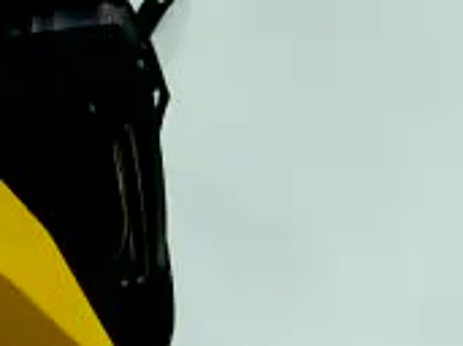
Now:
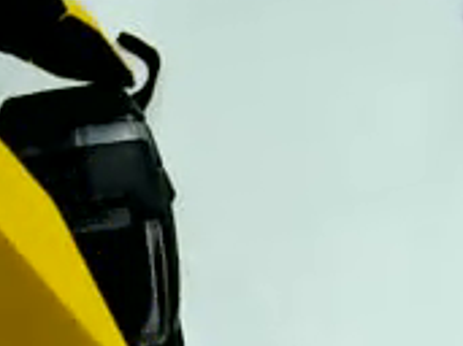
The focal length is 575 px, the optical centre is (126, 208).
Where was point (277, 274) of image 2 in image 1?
[303, 204]
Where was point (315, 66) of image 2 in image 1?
out of view
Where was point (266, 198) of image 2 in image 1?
[297, 117]
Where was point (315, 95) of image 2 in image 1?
[359, 9]
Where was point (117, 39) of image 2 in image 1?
out of view
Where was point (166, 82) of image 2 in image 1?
out of view
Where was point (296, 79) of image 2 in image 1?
out of view
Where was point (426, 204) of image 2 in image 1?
out of view
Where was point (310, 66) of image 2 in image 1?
out of view
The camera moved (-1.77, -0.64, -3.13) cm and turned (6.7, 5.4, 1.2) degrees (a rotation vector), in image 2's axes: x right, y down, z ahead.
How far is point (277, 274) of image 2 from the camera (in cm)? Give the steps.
Same point in image 1: (303, 204)
Lens distortion: too large to triangulate
Depth by eye ≈ 21.8 cm
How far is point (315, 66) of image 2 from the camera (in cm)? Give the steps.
Same point in image 1: out of view, so can't triangulate
Depth by eye ≈ 34.1 cm
